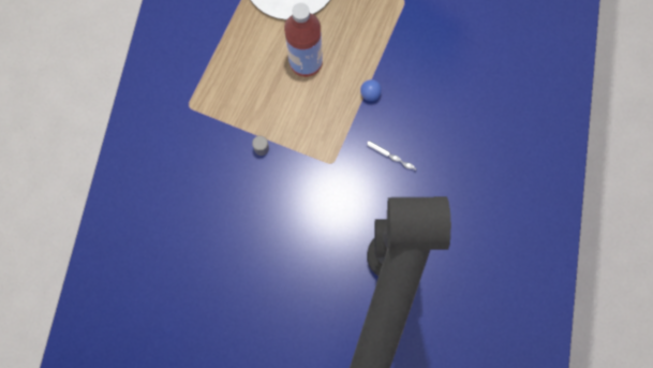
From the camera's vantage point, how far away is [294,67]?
4.415 feet

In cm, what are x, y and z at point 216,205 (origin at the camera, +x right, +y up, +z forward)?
(-20.3, -3.9, 131.1)

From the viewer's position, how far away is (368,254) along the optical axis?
1249mm

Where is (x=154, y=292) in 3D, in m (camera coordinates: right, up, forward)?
(-0.305, -0.193, 1.272)

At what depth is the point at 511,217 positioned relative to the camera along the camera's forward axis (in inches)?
51.00

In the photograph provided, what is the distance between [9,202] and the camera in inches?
86.53

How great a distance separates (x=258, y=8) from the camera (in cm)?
139.6

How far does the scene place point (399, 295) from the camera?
2.666 feet

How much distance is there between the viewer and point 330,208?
130.5cm

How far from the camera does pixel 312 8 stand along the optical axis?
1396mm

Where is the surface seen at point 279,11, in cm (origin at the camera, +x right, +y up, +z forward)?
(-9.3, 33.9, 139.6)

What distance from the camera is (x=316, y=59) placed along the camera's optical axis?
1.317m
